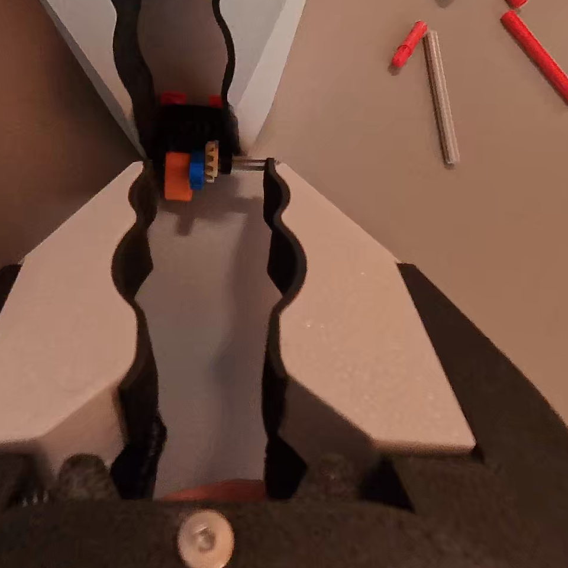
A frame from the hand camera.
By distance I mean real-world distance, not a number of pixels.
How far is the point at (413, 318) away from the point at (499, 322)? I'd say 10.8 centimeters.
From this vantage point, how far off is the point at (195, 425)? I'd say 14.6 centimeters.
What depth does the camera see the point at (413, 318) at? Roughly 8.8 centimeters from the viewpoint.
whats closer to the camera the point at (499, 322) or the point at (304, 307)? Looks like the point at (304, 307).
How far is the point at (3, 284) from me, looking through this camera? Approximately 8.1 centimeters.
